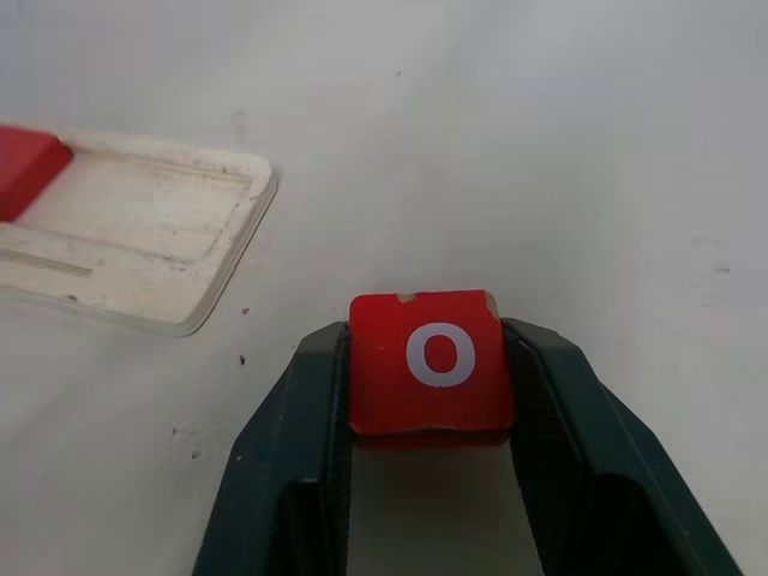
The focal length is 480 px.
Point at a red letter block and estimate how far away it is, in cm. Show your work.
Location: (430, 384)
Edges: (426, 292), (433, 445)
Span in pixels = sqrt((433 - 426)^2 + (445 - 292)^2) = 153 px
Real span ≈ 2.9 cm
Distance = focal length * real span / span in pixels = 480 * 2.9 / 153 = 9.1 cm
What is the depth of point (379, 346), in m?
0.090
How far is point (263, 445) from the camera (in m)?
0.062
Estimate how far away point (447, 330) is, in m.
0.091
